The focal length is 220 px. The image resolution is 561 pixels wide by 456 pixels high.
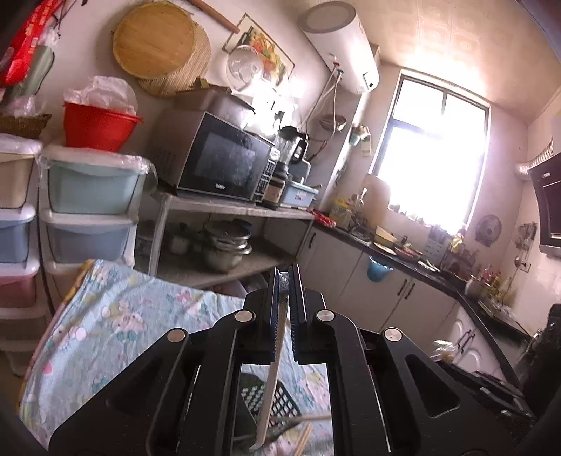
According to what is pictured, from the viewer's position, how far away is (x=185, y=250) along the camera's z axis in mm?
983

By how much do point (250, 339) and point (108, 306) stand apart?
1.605 ft

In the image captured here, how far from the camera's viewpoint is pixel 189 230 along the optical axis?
3.407 ft

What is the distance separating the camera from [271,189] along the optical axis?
106.5 centimetres

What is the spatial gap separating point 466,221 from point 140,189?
2379mm

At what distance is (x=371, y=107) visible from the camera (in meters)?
1.845

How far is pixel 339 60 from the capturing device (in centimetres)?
120.1

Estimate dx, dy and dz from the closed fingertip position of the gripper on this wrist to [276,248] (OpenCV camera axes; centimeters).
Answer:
(-2.3, 15.7, 153.0)

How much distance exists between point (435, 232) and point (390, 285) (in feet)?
2.556

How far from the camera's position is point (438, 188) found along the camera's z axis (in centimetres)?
165.3

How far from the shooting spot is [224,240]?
36.95 inches

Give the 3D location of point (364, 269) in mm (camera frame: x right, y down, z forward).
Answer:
(590, 321, 1407)

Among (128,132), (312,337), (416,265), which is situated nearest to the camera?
(312,337)

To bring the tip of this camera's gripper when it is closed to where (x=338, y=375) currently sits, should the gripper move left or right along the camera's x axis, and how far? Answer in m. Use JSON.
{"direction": "right", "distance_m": 0.018}

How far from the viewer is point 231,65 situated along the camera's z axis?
0.884 m

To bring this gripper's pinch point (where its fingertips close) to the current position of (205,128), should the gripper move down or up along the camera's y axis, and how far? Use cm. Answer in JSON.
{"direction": "up", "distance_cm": 33.1}

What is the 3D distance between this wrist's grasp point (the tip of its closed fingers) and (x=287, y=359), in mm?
434

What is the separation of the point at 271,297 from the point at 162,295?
1.711 feet

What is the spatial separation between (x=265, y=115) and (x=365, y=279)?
1.297 metres

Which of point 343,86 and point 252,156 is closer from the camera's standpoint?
point 252,156

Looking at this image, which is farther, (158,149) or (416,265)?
(416,265)

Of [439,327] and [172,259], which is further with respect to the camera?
[439,327]

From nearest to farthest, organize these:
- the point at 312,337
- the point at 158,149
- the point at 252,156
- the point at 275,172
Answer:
the point at 312,337, the point at 158,149, the point at 252,156, the point at 275,172

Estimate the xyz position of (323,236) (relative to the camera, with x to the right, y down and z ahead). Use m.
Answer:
(0.317, 0.091, 1.567)

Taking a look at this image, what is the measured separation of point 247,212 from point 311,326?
85.0 centimetres

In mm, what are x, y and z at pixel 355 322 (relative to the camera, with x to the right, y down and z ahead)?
(564, 737, 1429)

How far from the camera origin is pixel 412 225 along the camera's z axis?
1716 mm
